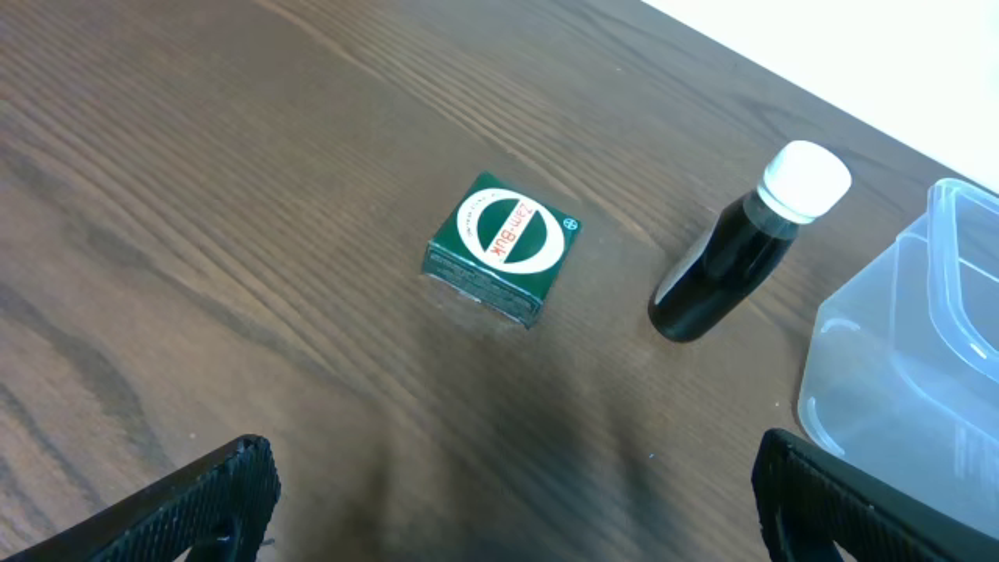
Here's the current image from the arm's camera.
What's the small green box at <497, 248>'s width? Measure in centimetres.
6.1 cm
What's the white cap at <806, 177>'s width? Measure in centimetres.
3.4 cm
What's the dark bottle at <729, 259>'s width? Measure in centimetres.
3.3 cm
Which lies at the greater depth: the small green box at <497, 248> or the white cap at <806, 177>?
the small green box
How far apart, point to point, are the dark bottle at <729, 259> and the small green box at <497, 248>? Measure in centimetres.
10.9 cm
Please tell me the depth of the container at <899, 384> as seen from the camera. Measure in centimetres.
21.9 cm
